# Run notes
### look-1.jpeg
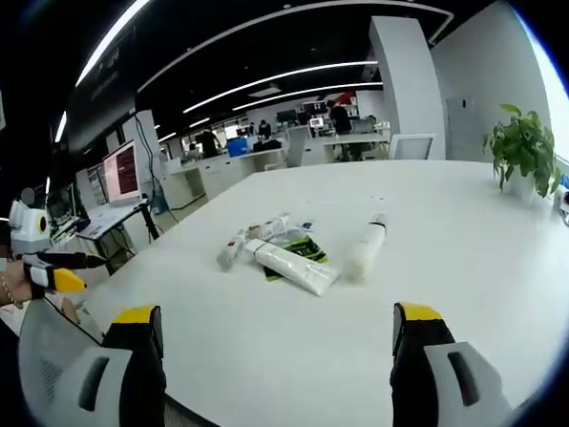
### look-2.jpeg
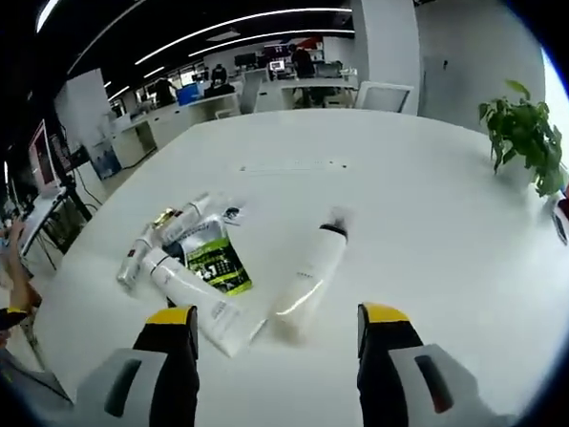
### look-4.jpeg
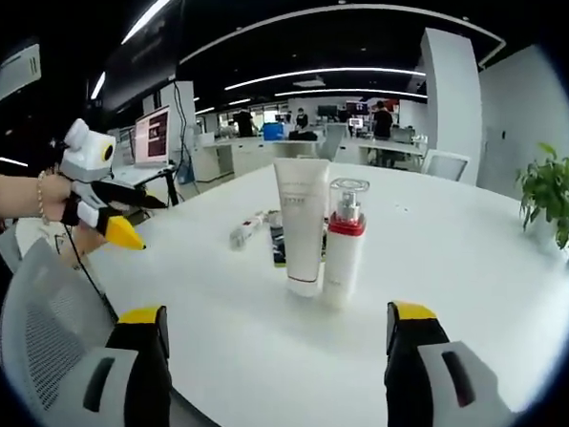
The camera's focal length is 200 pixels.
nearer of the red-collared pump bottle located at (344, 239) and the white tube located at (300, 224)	the red-collared pump bottle
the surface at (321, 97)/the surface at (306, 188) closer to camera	the surface at (306, 188)
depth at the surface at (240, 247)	39.8 centimeters
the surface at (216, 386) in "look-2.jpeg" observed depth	13.9 centimeters
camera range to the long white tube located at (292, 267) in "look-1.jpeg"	33.0 centimeters
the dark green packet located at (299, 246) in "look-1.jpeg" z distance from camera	41.3 centimeters
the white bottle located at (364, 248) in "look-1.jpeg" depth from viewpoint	30.4 centimeters
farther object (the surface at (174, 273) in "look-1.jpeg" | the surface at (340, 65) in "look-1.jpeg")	the surface at (340, 65) in "look-1.jpeg"
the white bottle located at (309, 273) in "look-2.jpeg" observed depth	19.2 centimeters
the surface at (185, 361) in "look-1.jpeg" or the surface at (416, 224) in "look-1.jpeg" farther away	the surface at (416, 224) in "look-1.jpeg"
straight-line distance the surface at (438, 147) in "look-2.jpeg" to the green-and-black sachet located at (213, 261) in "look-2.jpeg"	71.2 centimeters
